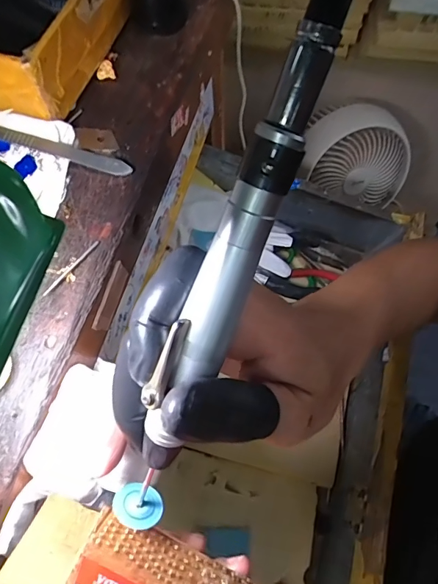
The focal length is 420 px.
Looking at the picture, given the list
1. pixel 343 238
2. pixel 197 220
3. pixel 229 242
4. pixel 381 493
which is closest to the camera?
pixel 229 242

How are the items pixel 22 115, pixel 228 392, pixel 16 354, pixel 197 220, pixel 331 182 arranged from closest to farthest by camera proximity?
pixel 228 392 → pixel 16 354 → pixel 22 115 → pixel 197 220 → pixel 331 182

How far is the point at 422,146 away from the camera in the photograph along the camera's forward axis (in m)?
0.732

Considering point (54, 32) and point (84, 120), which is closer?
point (54, 32)

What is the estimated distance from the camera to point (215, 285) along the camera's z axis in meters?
0.138

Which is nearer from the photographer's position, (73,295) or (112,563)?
(112,563)

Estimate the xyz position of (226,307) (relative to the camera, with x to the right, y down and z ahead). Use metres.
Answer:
(0.003, 0.005, 0.142)

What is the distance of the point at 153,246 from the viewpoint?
14.14 inches

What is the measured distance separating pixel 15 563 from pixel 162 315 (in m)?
0.129

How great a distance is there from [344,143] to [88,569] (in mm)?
584

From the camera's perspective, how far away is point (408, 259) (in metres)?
0.330

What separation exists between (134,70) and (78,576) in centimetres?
30.7

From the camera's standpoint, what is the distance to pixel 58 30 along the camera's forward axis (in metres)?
0.251

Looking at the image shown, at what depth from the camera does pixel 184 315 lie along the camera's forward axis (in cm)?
14.5

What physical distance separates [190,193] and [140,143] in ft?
0.707

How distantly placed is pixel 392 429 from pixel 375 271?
17.7 centimetres

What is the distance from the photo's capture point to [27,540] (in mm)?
186

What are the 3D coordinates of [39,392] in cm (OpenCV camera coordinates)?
(-9.5, 5.3, 22.0)

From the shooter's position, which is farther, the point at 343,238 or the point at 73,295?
the point at 343,238

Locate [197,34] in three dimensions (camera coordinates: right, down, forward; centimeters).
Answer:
(-1.6, -19.2, 31.2)

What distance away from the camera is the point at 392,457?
38.8 cm

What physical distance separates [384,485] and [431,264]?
0.674 feet

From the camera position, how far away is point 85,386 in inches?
9.28
